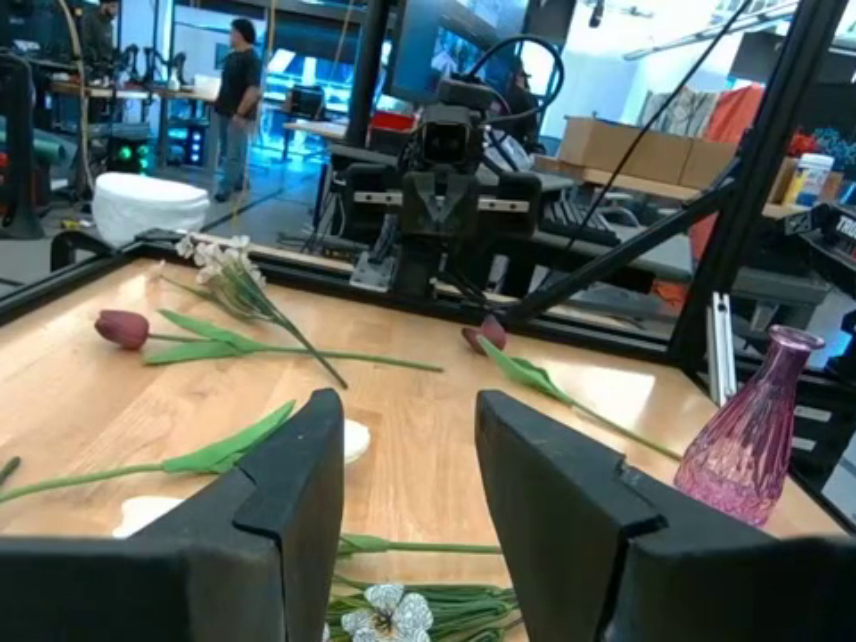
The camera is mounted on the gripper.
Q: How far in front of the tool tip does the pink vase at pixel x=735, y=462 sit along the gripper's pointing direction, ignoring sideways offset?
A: 27.7 cm.
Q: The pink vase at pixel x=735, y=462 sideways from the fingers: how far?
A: 27.5 cm to the right.
